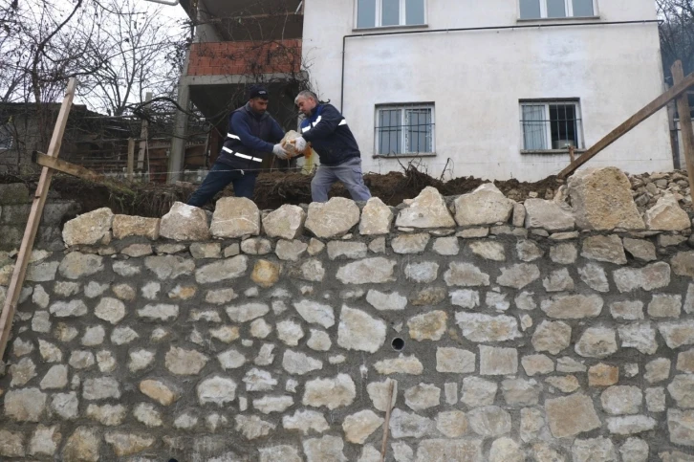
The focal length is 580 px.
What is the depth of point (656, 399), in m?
3.430
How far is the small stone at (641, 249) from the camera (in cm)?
364.3
